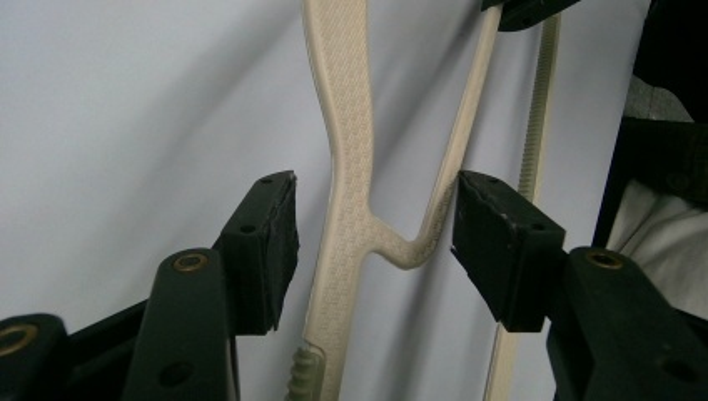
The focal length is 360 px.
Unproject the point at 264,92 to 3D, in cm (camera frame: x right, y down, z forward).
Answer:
(-4.2, -5.0, 16.9)

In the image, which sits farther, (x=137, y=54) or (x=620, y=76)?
(x=620, y=76)

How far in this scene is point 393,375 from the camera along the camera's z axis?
149 mm

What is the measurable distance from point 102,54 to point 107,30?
0.039 feet

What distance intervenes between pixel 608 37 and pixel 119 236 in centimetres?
33.1

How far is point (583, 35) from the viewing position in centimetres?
25.4

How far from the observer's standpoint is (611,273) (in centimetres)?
6.7

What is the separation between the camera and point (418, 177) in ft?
0.59

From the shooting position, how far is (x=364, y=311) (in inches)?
6.02

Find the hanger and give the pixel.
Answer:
(343, 167)

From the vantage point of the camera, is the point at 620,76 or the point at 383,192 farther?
the point at 620,76

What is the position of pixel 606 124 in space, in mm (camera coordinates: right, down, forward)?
(166, -50, 237)

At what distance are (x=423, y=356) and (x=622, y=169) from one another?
286 mm

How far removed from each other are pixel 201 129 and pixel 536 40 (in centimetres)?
21.5

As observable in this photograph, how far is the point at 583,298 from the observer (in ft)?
0.21

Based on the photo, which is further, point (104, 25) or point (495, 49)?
point (495, 49)

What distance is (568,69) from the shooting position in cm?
23.9

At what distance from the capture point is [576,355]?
66 millimetres
